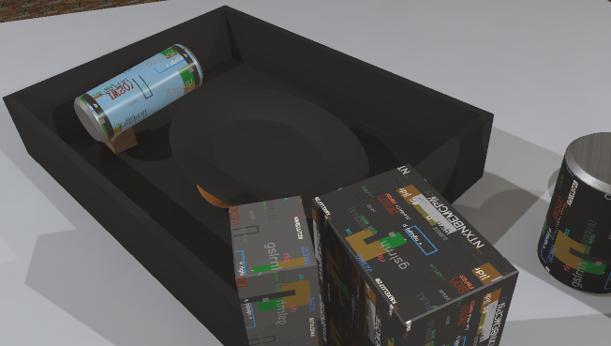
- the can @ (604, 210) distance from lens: 15.3 in
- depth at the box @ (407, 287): 10.1 in
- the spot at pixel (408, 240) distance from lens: 11.0 in
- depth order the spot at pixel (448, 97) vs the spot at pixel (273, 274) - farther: the spot at pixel (448, 97)
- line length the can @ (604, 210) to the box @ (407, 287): 8.3 in
